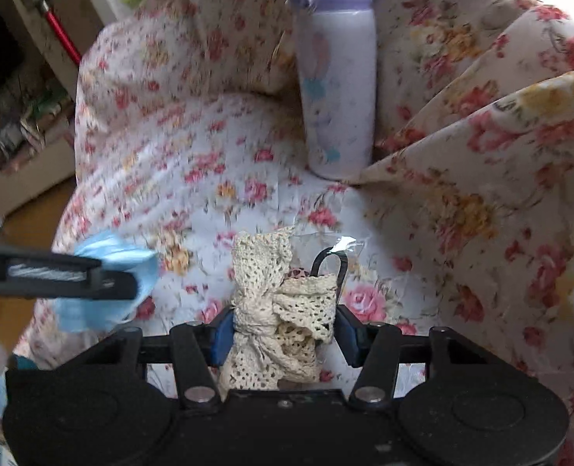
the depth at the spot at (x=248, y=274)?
Approx. 132 mm
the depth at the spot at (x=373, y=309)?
Approx. 177 mm
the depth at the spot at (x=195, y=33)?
Approx. 405 mm
